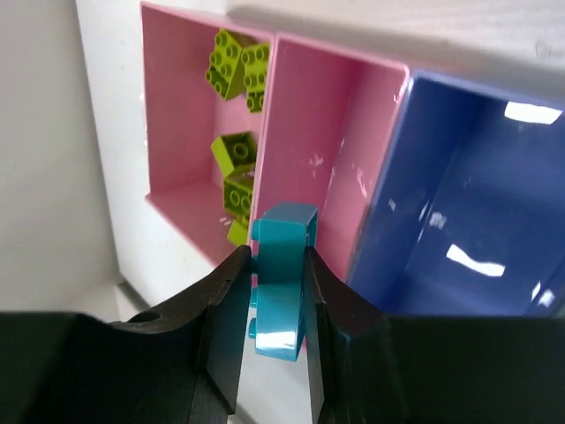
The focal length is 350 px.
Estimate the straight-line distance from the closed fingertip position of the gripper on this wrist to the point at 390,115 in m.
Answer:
0.115

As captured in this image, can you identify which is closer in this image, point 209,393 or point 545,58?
point 209,393

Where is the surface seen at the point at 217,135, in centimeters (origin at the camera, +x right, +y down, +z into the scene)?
(-7.1, -7.2, 33.9)

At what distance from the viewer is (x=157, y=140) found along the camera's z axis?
305 millimetres

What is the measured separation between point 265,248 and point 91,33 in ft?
1.828

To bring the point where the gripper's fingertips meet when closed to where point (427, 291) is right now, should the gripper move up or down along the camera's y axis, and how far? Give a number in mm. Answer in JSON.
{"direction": "down", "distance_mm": 33}

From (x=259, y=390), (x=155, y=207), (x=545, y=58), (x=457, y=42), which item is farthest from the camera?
(x=259, y=390)

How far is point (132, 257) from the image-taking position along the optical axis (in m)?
0.643

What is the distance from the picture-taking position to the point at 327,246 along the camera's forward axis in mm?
271

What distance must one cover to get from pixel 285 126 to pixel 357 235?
7.5 centimetres

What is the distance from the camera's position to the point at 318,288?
3.76 inches

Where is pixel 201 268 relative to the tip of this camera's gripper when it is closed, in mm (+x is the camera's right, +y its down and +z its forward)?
(-108, 56, 297)

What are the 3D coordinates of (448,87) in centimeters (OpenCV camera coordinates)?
(6.4, -4.9, 13.9)

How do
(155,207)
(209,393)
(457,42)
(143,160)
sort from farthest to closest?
(143,160) > (155,207) > (457,42) > (209,393)

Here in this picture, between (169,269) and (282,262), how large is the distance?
436 millimetres

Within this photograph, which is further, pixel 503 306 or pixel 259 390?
pixel 259 390

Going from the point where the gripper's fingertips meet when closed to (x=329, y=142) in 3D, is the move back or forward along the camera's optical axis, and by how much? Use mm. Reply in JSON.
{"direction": "forward", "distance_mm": 82}

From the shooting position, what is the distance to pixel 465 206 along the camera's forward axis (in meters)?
0.188

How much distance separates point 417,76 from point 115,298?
82.0 cm

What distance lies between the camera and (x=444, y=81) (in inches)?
4.57

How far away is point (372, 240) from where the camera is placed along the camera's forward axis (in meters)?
0.164

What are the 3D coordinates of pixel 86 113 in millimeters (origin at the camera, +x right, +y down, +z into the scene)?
(-361, -170, 609)

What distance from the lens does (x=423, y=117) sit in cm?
13.8

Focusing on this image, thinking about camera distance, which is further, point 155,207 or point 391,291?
point 155,207

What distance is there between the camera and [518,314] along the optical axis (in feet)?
0.594

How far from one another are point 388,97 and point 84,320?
0.201 m

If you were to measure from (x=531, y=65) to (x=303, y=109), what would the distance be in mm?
110
